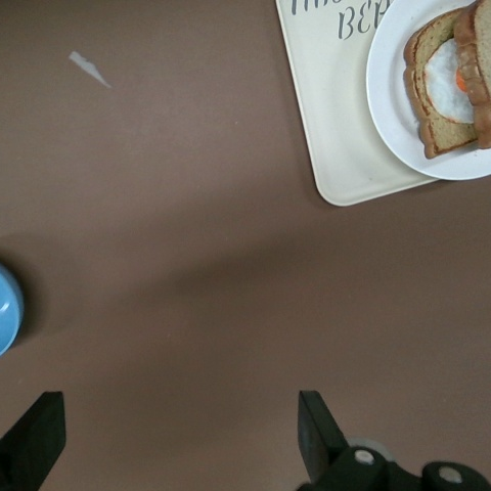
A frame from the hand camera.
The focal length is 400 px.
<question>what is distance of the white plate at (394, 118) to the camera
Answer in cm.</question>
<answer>I'd say 45.2 cm.</answer>
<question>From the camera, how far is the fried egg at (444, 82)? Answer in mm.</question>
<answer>420 mm from the camera.</answer>
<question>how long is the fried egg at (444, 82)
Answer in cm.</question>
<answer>Around 7.8 cm long.</answer>
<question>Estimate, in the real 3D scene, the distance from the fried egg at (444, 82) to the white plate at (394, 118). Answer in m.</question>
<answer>My estimate is 0.058 m.</answer>
